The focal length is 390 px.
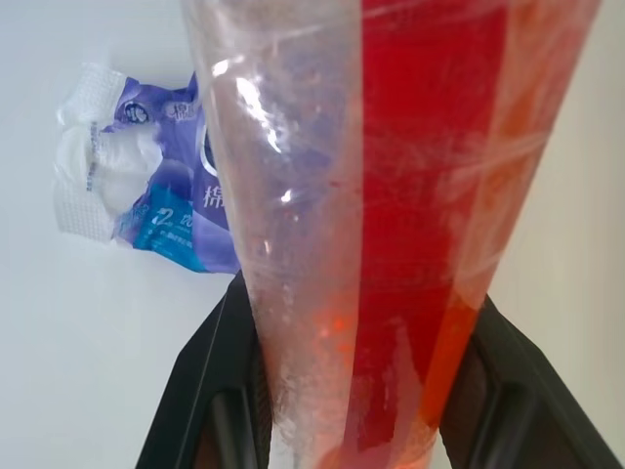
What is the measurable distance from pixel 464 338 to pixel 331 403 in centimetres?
2.5

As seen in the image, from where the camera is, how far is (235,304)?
7.1 cm

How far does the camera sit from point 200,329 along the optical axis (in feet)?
0.219

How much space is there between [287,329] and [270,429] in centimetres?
2.4

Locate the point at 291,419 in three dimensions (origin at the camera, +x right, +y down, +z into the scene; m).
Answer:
(-0.004, 0.034, 0.071)

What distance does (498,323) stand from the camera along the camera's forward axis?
0.224 ft

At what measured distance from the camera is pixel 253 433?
64 millimetres

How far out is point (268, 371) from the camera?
6.9cm

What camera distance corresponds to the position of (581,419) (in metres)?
0.061

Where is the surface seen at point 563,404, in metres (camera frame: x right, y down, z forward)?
(0.041, 0.027, 0.062)

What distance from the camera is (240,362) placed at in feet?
0.201

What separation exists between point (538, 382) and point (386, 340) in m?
0.026

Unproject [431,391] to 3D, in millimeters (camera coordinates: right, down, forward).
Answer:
(20, 27, 67)

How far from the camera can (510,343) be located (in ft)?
0.215

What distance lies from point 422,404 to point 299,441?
24mm

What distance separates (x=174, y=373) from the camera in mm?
61

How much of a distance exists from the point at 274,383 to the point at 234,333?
0.012 metres
